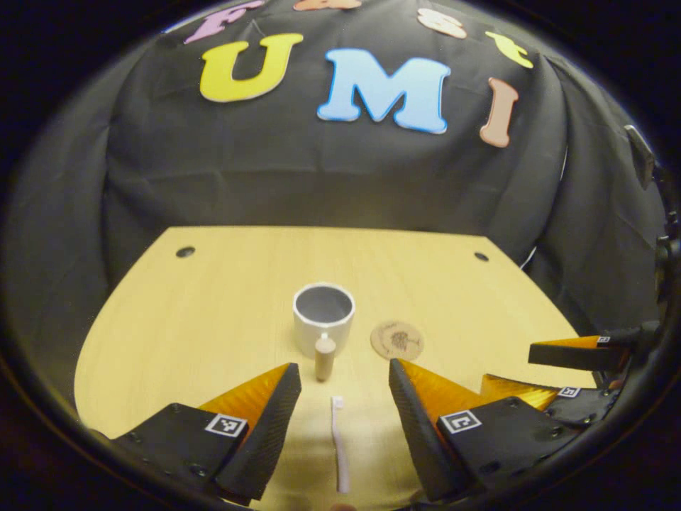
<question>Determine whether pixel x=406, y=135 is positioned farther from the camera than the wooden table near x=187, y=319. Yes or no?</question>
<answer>Yes</answer>
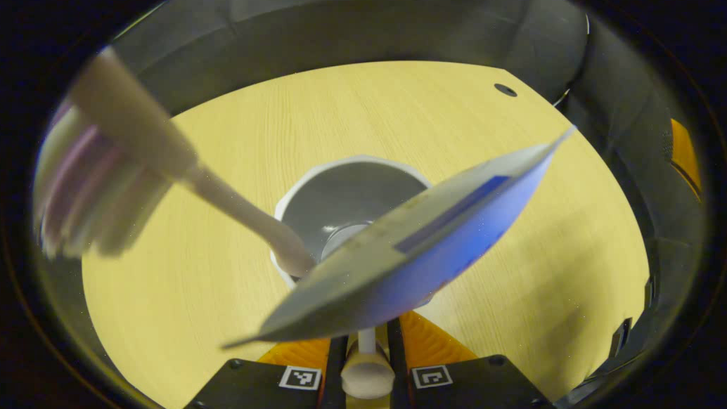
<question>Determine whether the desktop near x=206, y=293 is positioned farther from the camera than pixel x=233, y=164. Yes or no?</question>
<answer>No</answer>
